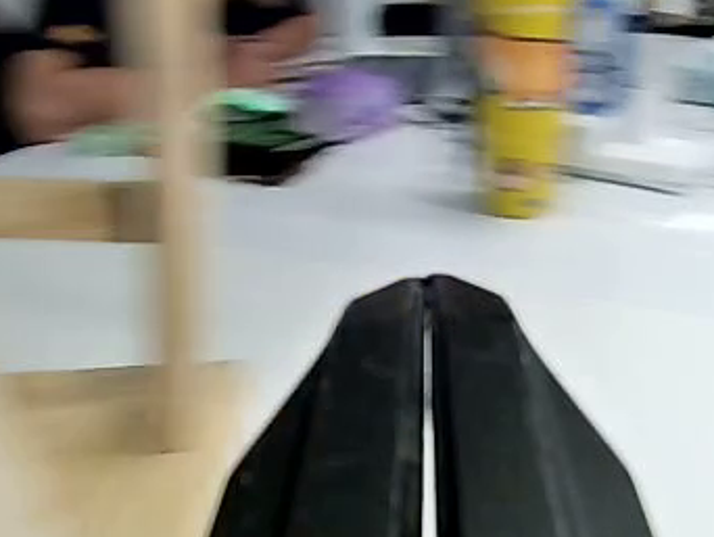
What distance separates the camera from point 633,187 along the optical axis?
0.622m

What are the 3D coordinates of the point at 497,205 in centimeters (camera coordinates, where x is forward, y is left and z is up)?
(57.4, -13.0, 5.8)

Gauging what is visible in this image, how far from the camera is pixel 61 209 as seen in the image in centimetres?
26.1

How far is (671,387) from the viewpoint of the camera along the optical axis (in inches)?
13.54

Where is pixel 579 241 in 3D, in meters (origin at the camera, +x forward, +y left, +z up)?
(0.522, -0.188, 0.023)

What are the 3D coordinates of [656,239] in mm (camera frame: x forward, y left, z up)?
(513, -251, 25)

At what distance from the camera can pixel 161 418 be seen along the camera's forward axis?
0.970 ft

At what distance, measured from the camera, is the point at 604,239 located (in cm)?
52.3

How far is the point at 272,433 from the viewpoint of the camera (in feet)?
0.220

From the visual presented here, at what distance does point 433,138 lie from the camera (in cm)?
80.6

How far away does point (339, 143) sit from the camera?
806mm

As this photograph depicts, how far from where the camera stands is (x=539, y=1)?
1.585 ft
